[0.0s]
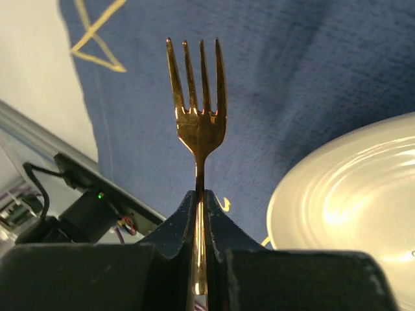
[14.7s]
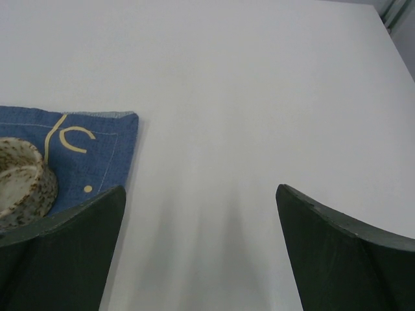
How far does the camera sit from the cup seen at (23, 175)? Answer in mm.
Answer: 223
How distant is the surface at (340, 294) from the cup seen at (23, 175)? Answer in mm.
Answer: 252
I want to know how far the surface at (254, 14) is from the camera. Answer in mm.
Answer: 398
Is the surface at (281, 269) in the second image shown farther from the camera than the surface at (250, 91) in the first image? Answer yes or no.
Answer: yes
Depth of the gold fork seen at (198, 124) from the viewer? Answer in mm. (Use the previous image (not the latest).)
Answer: 116
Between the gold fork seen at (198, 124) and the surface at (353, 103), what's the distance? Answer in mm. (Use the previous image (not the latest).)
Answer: 72
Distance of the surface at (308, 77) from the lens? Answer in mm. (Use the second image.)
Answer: 325
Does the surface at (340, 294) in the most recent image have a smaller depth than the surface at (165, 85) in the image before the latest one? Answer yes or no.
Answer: yes
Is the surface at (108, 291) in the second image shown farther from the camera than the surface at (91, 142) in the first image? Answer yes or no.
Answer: no
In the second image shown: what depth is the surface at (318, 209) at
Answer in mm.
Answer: 108
